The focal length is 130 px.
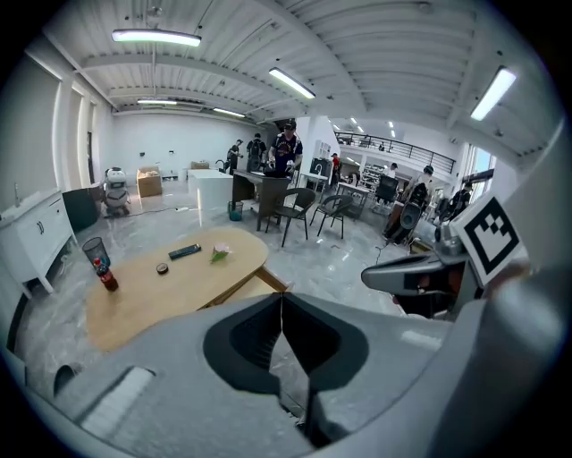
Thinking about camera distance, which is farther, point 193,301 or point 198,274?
point 198,274

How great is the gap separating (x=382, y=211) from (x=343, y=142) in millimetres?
3084

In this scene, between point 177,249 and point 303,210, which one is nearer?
point 177,249

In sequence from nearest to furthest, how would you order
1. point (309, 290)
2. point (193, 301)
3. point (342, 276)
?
point (193, 301), point (309, 290), point (342, 276)

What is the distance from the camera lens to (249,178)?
177.3cm

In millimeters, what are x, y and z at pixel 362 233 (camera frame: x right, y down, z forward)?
(1633, 153, 2518)

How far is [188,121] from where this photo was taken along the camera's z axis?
356.0 cm

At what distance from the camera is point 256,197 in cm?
237.7

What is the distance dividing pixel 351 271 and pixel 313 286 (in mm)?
601

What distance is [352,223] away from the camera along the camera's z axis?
298.6 centimetres

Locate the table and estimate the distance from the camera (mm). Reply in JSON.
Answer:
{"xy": [170, 286], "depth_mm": 444}

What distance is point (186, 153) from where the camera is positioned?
4.101m

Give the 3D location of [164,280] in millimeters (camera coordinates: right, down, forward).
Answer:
(-519, 238, 456)

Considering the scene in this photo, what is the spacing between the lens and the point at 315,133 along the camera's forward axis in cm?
389.7

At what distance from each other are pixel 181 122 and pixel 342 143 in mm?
6150

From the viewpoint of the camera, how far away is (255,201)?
2367 millimetres

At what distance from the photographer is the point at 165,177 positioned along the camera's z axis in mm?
3949

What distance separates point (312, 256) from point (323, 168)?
10.711ft
